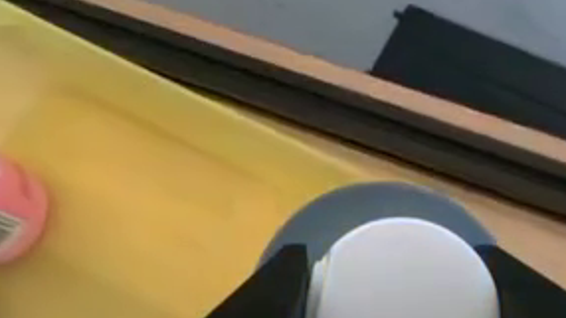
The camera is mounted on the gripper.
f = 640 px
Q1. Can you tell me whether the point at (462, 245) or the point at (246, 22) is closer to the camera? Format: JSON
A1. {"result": "point at (462, 245)"}

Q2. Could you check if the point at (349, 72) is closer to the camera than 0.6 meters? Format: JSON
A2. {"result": true}

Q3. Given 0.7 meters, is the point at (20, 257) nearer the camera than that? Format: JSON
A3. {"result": true}

